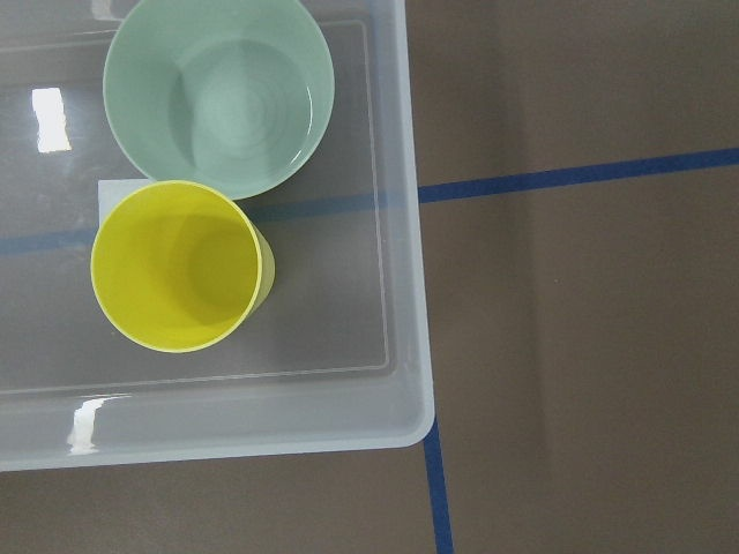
Q1. Given 8 inches, is the point at (285, 257) nearer the camera than that?
A1. No.

Q2. So how far away from us is the point at (185, 119) in this picture?
A2. 12.7 inches.

Q3. The point at (729, 58): more than 9.2 inches from the lens or not?
A3. Yes.

Q4. Compute the depth of the point at (230, 298) in camera coordinates.
A4. 12.6 inches.

Q5. please estimate depth for the point at (613, 294)
A5. 12.6 inches.

Q6. If I drew a straight line from the point at (594, 334) to the point at (613, 294), how long would it be?
A6. 1.0 inches.

Q7. Find the distance between the point at (428, 500) and the camera.
A7. 12.6 inches.

Q8. Depth estimate for the point at (594, 334), please.
A8. 12.6 inches.

